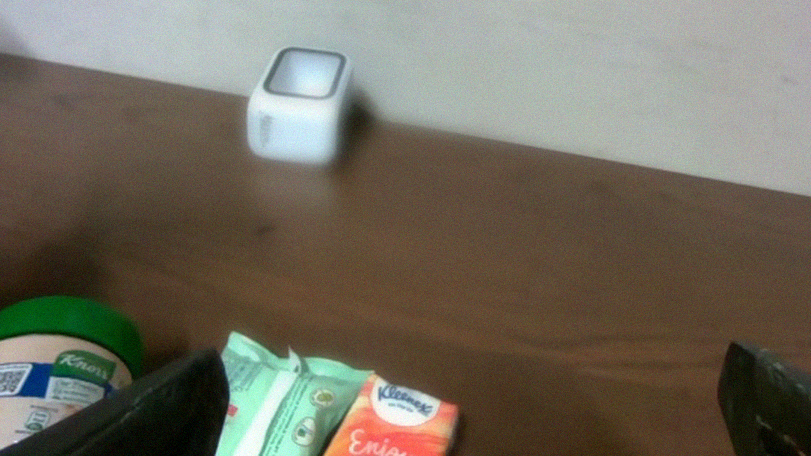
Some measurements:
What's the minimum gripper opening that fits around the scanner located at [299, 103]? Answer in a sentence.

The width of the scanner located at [299, 103] is 9.4 cm.

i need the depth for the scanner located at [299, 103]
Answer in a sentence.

From the look of it, the scanner located at [299, 103] is 46.9 cm from the camera.

